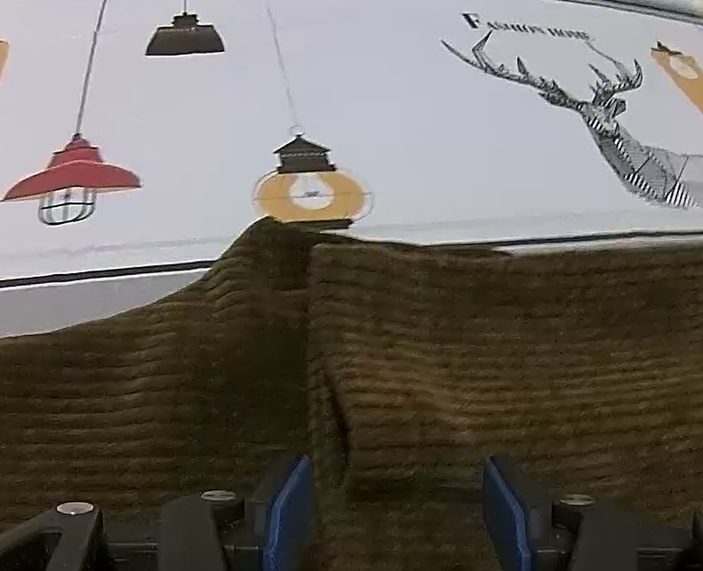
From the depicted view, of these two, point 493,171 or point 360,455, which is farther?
point 493,171

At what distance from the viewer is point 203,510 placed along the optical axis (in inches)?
3.85

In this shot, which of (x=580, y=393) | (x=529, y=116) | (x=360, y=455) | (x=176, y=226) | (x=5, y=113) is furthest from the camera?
(x=529, y=116)

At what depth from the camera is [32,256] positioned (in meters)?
0.309

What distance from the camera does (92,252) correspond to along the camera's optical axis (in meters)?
0.315

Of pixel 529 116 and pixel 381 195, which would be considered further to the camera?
pixel 529 116

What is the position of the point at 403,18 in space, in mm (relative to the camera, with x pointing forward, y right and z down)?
(513, 40, -222)

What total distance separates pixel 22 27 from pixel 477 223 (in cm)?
38.1

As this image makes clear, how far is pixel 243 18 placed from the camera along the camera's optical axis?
1.577 feet

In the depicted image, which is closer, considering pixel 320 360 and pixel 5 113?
pixel 320 360

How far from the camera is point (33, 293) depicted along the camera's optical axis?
0.969 ft

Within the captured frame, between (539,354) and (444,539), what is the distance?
8.6cm

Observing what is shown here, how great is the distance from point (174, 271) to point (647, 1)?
61.4 centimetres

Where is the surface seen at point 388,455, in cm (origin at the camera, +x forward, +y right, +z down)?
(21.3, 1.2, 5.6)

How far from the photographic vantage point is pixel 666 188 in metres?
0.419

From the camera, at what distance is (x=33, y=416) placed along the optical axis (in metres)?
0.228

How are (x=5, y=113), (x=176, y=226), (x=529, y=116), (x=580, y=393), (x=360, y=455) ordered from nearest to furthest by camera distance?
(x=360, y=455), (x=580, y=393), (x=176, y=226), (x=5, y=113), (x=529, y=116)

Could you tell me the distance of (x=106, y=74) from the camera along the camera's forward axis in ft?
1.356

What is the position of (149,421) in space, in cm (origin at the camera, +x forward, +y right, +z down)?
(23.3, -7.6, 5.0)

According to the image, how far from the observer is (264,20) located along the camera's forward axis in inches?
19.02

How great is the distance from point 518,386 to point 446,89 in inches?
10.75

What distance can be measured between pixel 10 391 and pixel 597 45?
54.3cm

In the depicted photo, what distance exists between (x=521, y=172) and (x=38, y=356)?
300 mm
